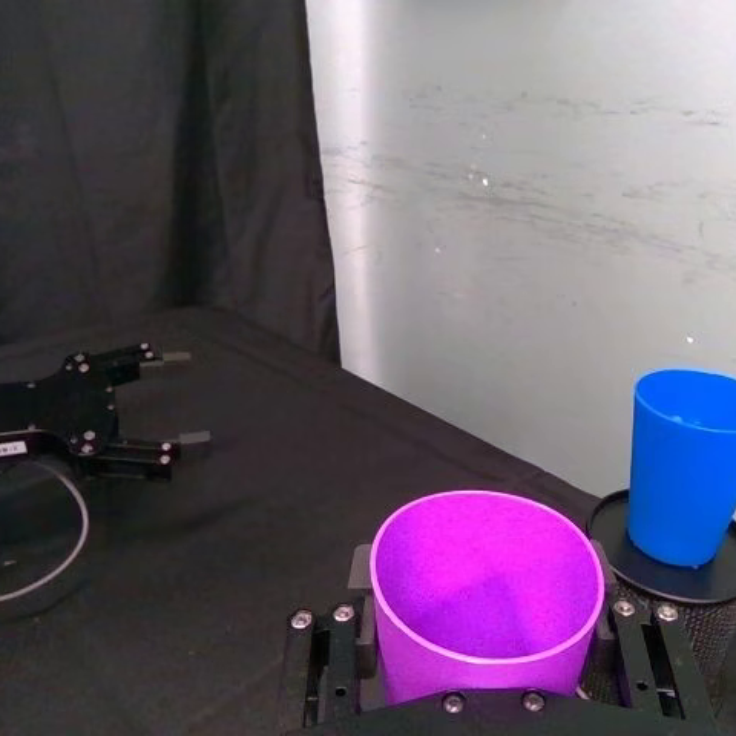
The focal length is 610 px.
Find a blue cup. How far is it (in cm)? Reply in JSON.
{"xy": [687, 468], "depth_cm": 26.3}
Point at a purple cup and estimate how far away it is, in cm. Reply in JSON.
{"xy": [486, 578], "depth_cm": 16.3}
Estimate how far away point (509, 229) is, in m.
0.829
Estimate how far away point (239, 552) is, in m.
0.424
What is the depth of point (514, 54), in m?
0.744
